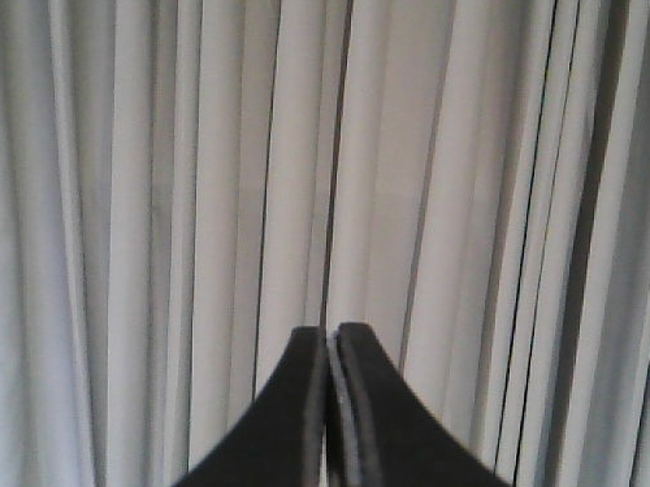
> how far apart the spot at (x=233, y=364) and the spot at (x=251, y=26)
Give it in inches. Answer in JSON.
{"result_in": 21.7}
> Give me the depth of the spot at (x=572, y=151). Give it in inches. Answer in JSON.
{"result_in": 39.5}
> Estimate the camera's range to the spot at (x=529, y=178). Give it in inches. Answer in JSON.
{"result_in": 40.1}
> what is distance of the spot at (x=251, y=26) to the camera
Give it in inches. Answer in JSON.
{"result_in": 37.7}
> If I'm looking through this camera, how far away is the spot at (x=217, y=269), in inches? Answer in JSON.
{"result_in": 40.0}
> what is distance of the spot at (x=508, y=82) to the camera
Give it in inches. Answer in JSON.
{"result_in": 39.9}
